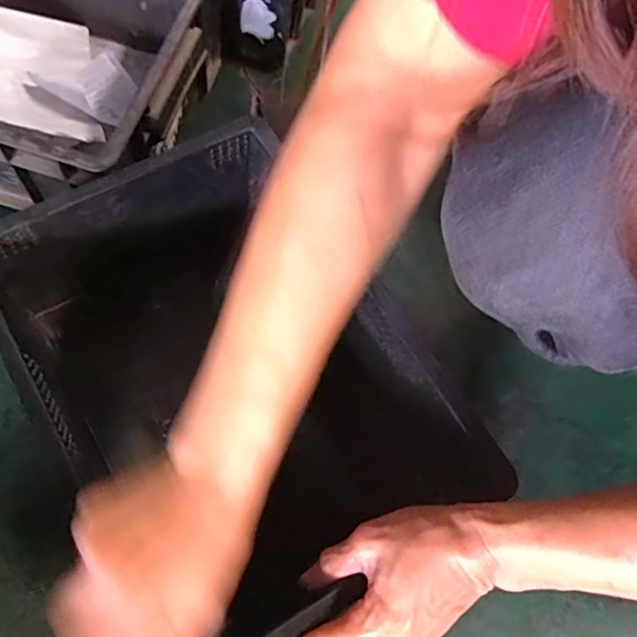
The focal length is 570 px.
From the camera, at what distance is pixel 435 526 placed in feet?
1.02

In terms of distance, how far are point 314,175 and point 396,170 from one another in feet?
0.13

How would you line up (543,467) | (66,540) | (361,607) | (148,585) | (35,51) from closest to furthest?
(148,585) < (361,607) < (66,540) < (543,467) < (35,51)

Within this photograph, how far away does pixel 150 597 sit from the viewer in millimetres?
259

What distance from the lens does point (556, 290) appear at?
21.1 cm

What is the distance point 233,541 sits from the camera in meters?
0.28

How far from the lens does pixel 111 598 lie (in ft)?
0.84

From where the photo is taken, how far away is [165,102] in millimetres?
470

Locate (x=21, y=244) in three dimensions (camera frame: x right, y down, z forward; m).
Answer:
(-0.217, -0.053, 0.406)

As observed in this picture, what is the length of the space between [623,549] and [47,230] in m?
0.41

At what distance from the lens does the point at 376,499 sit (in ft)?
1.43

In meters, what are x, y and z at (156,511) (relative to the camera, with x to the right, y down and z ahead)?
(-0.080, 0.096, 0.272)

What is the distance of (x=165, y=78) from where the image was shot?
0.47 m

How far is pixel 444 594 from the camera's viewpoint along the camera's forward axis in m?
0.30

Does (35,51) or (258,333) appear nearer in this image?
(258,333)

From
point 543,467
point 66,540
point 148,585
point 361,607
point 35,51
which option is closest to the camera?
point 148,585

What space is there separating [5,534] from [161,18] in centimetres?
48.3

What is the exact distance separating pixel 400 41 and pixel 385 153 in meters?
0.04

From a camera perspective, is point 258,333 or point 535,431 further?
point 535,431

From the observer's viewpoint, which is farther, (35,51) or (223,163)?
(35,51)

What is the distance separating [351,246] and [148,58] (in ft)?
1.56

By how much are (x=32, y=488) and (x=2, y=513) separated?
0.03 metres

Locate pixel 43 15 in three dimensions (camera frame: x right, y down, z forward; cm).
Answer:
(-28.4, -31.0, 58.9)
